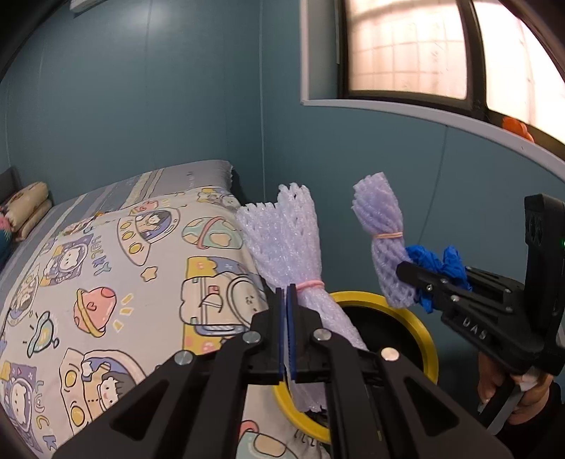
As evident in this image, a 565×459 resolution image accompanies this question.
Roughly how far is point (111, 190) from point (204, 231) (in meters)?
1.220

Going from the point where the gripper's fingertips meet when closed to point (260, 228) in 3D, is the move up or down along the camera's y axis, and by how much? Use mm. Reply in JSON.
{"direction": "up", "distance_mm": 42}

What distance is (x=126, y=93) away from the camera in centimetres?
99.5

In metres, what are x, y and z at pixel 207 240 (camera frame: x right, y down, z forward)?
(-0.196, 0.001, 0.542)

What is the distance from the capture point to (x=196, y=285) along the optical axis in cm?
41.0

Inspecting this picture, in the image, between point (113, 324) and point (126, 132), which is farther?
point (126, 132)

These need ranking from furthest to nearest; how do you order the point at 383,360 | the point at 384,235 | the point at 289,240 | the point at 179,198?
the point at 179,198, the point at 384,235, the point at 289,240, the point at 383,360

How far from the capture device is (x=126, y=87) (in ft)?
3.172

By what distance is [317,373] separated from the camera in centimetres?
6.6

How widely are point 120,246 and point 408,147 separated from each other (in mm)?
805

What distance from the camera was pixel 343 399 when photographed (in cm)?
4.8

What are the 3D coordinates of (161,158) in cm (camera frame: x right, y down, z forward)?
(-92.0, -62.4, 138.4)

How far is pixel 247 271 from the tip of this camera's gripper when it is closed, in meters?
0.394

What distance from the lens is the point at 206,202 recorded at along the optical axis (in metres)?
0.742

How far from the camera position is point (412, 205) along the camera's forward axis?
1.268ft

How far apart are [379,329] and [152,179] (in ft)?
4.816

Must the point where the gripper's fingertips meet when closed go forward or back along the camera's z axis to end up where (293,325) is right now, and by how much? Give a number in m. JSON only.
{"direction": "back", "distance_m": 0.042}

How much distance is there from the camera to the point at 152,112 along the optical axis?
1165mm

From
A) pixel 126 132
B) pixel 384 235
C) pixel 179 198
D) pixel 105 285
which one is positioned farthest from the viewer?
pixel 126 132

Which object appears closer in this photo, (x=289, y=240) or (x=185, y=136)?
(x=289, y=240)

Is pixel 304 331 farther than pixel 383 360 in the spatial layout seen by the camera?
Yes

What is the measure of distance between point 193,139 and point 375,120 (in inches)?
54.69

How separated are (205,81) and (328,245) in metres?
1.403

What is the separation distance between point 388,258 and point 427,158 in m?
0.282

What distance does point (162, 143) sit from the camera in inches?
52.07

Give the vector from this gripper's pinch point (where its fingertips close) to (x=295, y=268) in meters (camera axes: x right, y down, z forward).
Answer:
(0.008, -0.017, 0.003)

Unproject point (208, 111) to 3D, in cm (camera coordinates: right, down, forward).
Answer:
(-54.1, -93.0, 130.9)
